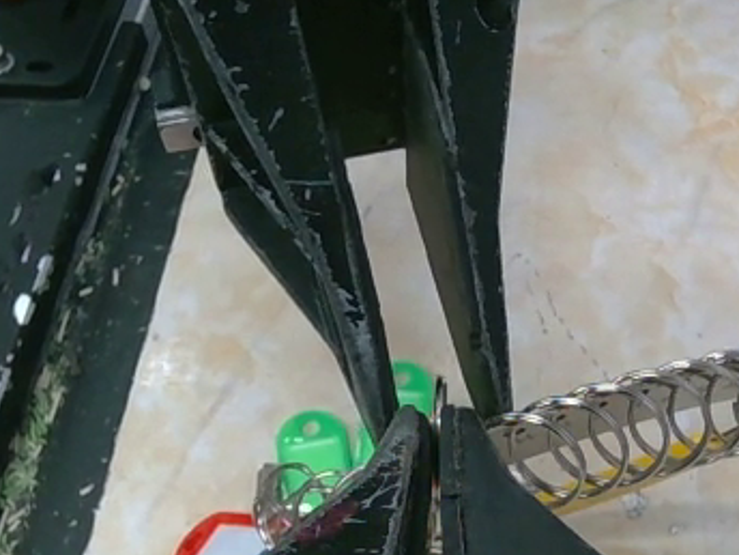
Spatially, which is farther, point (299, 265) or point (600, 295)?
point (600, 295)

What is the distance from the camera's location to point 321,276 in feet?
0.501

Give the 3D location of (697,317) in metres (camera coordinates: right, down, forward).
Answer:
(0.113, 0.014, 0.279)

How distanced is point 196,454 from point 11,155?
15.2 cm

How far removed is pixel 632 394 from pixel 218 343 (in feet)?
0.569

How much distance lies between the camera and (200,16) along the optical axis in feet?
0.453

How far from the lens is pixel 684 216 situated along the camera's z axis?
303mm

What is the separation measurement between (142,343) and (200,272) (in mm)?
33

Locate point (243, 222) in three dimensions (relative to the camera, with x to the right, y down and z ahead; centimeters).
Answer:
(-2.8, -1.2, 19.8)

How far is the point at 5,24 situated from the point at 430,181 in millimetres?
278

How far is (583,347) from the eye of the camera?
277 mm

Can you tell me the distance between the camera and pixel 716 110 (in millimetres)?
330

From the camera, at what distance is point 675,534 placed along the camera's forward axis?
0.240m

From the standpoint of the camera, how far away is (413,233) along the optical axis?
0.310m

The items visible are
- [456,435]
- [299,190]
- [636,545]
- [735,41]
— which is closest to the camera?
[456,435]

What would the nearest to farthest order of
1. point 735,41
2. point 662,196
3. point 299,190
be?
1. point 299,190
2. point 662,196
3. point 735,41

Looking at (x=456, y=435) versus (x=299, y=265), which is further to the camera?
(x=299, y=265)

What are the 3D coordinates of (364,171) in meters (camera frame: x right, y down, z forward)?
(-0.001, -0.041, 0.329)

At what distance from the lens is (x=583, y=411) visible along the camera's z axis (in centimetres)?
15.1

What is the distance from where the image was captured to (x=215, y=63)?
0.143 meters

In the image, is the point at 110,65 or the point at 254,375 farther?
the point at 110,65

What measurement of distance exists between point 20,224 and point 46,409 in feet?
0.235

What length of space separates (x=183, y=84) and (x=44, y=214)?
0.518ft
